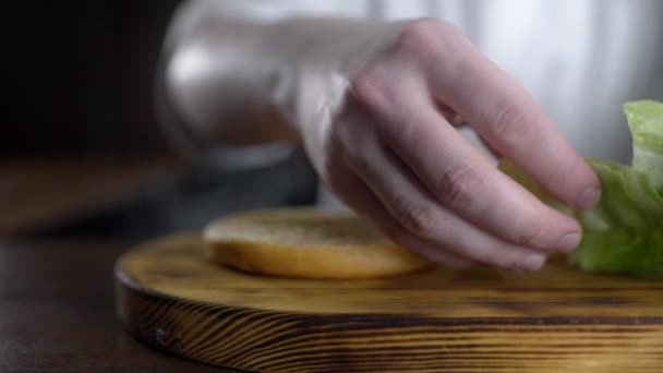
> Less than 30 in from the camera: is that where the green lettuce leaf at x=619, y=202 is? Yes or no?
yes
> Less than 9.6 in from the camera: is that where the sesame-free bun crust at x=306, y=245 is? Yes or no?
no
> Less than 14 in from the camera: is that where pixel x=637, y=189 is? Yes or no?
no
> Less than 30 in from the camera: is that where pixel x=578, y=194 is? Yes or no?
yes
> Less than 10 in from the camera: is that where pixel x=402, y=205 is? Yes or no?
no
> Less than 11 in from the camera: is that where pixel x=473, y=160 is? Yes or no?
no
